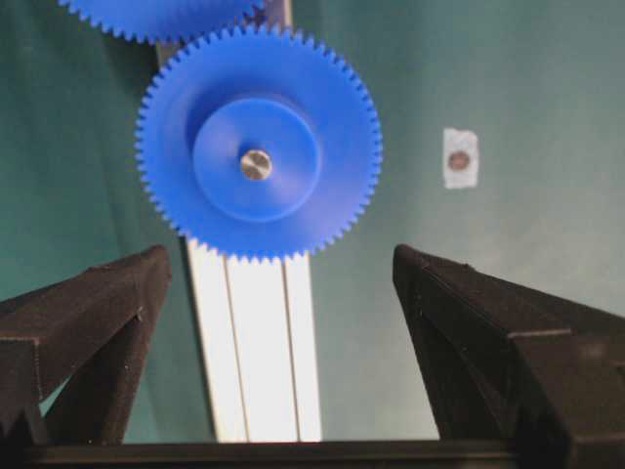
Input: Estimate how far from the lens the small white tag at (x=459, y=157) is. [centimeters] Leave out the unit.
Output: 33
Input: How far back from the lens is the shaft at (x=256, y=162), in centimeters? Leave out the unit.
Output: 25
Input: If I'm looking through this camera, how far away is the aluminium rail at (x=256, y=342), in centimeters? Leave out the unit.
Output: 36
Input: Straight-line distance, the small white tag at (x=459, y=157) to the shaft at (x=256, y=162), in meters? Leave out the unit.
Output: 0.13
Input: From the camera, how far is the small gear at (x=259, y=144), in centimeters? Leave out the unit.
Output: 25
